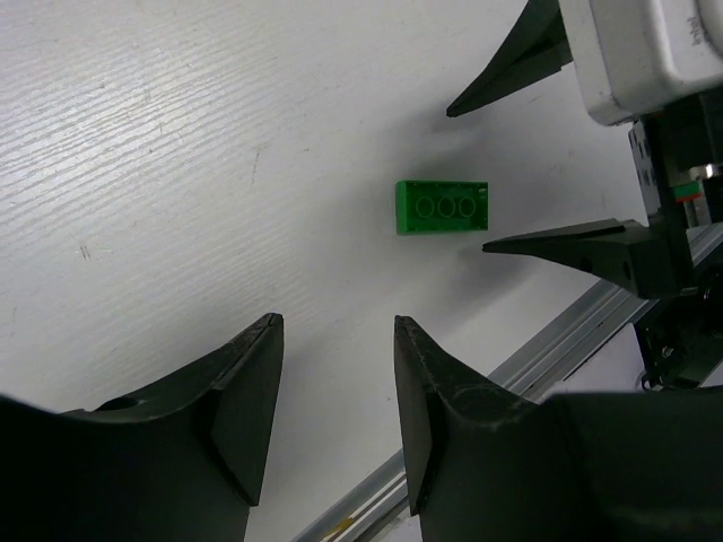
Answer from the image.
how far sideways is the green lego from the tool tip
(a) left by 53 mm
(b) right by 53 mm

b

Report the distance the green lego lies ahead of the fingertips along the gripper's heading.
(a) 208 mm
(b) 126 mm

b

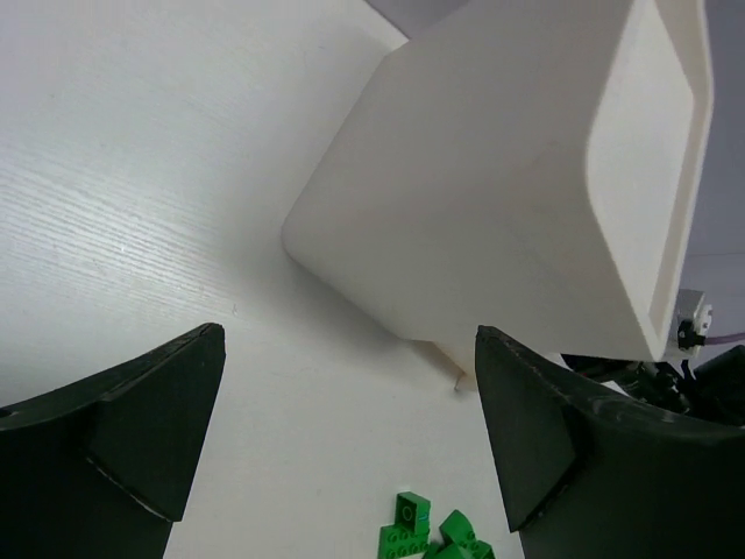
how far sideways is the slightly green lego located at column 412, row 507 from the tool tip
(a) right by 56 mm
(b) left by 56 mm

a

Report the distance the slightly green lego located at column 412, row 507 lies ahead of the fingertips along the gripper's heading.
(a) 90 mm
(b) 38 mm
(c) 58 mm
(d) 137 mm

b

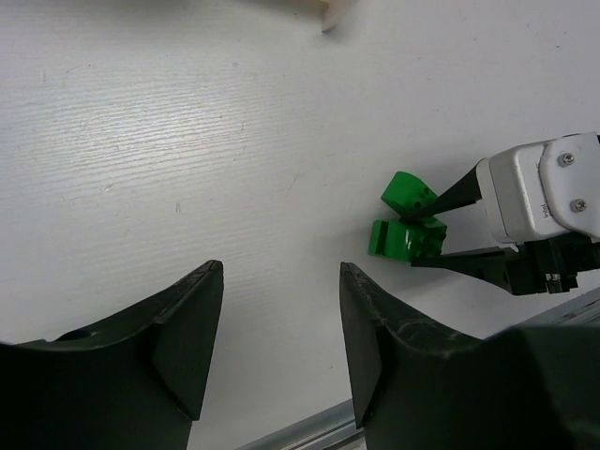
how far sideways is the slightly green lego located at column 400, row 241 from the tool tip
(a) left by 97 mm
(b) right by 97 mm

b

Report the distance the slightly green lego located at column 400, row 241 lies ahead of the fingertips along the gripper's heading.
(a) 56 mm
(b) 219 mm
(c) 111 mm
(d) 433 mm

c

